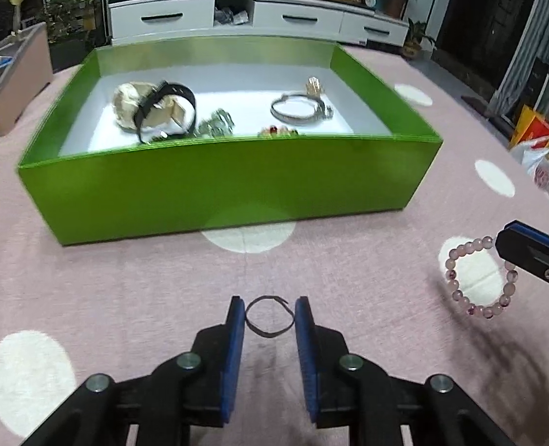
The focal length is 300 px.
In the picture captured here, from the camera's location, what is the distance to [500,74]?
180.2cm

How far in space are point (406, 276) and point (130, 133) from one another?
272 mm

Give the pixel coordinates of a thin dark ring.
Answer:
[269,317]

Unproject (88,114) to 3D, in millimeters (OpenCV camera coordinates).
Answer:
(-179, -107, 236)

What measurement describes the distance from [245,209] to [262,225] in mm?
23

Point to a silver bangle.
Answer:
[299, 108]

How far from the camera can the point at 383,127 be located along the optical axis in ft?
0.820

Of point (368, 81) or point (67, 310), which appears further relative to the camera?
point (368, 81)

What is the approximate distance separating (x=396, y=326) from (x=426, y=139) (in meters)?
0.126

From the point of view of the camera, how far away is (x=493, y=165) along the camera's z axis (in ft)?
1.090

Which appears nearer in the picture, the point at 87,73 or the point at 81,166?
the point at 81,166

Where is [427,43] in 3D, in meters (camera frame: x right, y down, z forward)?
(1.440, -1.690, 2.170)

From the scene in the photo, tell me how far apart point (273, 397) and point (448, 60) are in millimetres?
3073

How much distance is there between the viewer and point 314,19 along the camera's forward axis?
1.588 metres

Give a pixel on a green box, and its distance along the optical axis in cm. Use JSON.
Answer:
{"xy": [229, 178], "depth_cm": 16.8}

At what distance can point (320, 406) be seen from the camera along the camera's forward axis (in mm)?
67

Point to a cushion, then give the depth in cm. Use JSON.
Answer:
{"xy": [156, 107], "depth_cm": 24.8}

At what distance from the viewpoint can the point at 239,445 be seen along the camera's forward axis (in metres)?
0.119

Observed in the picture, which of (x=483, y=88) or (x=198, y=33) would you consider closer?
(x=198, y=33)

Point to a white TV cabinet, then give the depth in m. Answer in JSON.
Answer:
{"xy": [259, 17], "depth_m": 1.494}

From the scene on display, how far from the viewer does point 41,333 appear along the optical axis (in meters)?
0.133

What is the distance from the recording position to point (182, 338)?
0.152 meters
